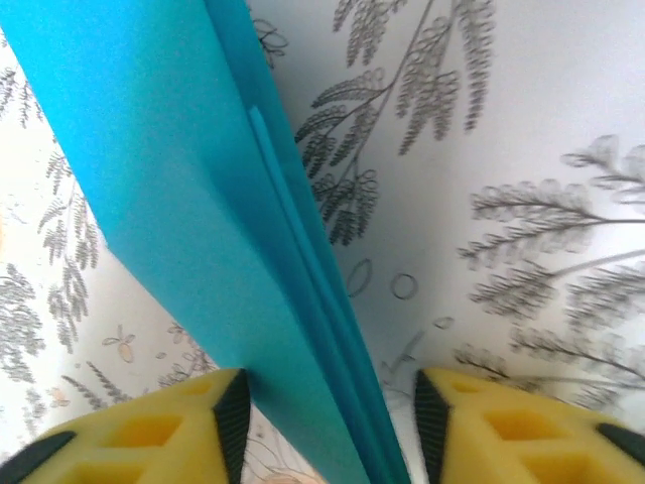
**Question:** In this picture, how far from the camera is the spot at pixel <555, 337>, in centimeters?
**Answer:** 7.8cm

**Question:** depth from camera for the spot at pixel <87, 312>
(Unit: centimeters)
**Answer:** 15.9cm

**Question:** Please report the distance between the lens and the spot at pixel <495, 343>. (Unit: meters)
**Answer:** 0.084m

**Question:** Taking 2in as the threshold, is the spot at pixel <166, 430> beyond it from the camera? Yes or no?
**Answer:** yes

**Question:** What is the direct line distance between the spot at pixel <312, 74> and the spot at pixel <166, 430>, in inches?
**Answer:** 3.1in

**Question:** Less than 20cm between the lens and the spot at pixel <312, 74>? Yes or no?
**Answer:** yes

